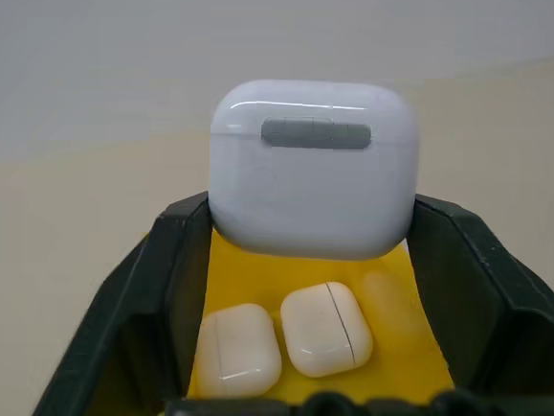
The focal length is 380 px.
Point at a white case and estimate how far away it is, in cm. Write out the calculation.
Location: (315, 159)
Edge pixels: (210, 163), (416, 175)
Apparent span = √((416 - 210)² + (175 - 163)²) = 206 px
True span ≈ 4.7 cm
Depth = focal length · true span / apparent span = 380 · 4.7 / 206 = 8.7 cm
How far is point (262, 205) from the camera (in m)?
0.087
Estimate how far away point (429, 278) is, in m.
0.081
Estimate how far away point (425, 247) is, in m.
0.085
